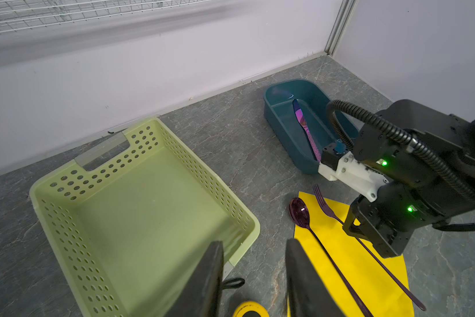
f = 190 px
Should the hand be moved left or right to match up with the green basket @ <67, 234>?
left
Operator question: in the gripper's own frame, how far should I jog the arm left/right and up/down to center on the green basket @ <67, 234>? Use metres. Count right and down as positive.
(-0.273, 0.158)
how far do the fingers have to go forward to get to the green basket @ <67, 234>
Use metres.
0.143
